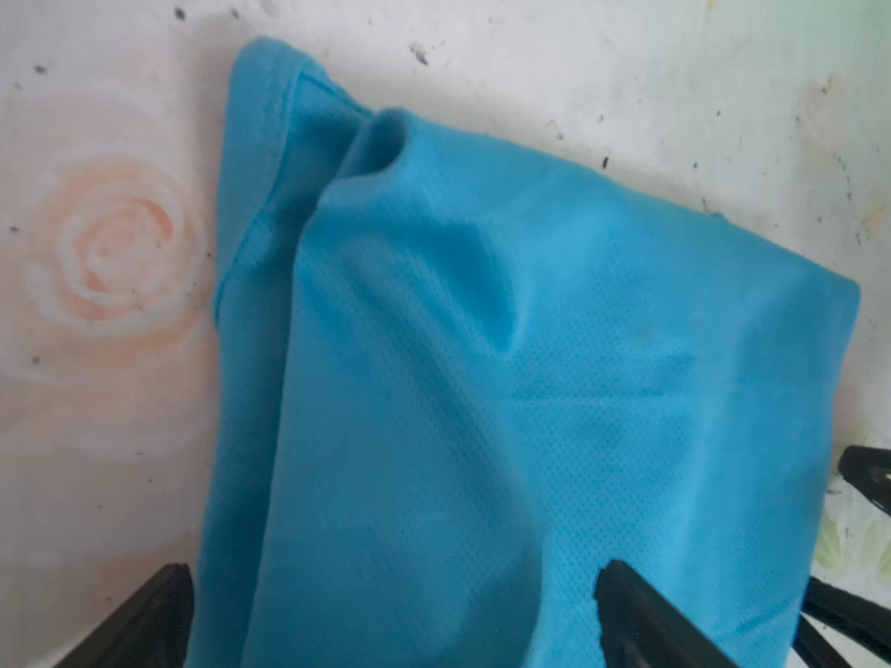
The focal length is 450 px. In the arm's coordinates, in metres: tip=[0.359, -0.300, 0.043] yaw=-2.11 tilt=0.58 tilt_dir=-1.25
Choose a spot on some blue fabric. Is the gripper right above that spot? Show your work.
Blue fabric: pixel (531, 367)
Spot straight below the gripper: (349, 531)
Gap right in the picture ≈ 0.038 m
Gap up in the picture ≈ 0.043 m
Picture right, in the arm's axes = (cos(yaw), sin(yaw)) = (cos(-2.11), sin(-2.11)) = (-0.513, -0.858)
Picture up, in the arm's axes = (-sin(yaw), cos(yaw)) = (0.858, -0.513)
Move = gap right × picture right + gap up × picture up = 0.038 × (-0.513, -0.858) + 0.043 × (0.858, -0.513) = (0.017, -0.055) m
Goal = tip + move = (0.359, -0.300) + (0.017, -0.055) = (0.376, -0.355) m
Distance to move = √(0.017² + (-0.055)²) = 0.058 m
Lined up (within 0.02 m)? 0.058 ≥ 0.02, so no
